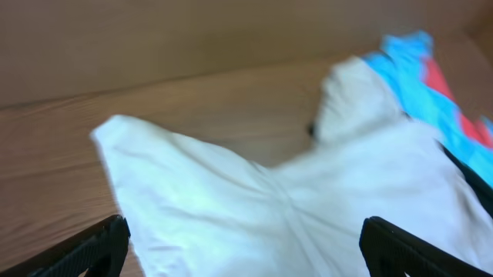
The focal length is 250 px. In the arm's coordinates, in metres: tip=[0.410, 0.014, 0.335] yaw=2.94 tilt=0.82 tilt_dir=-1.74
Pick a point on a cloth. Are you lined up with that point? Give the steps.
Cloth: at (229, 218)
Going straight down, the gripper lands at: (252, 238)
Gap right in the picture ≈ -0.038 m
Gap up in the picture ≈ 0.032 m
Picture right, in the arm's axes = (cos(yaw), sin(yaw)) = (cos(2.94), sin(2.94)) = (-0.980, 0.200)
Picture up, in the arm's axes = (-sin(yaw), cos(yaw)) = (-0.200, -0.980)
Move = gap right · picture right + gap up · picture up = -0.038 · (-0.980, 0.200) + 0.032 · (-0.200, -0.980) = (0.031, -0.039) m
Target = tip + move = (0.410, 0.014) + (0.031, -0.039) = (0.441, -0.025) m
Length of the move = √(0.031² + (-0.039)²) = 0.050 m
Lined up (within 0.02 m)? 0.050 ≥ 0.02, so no
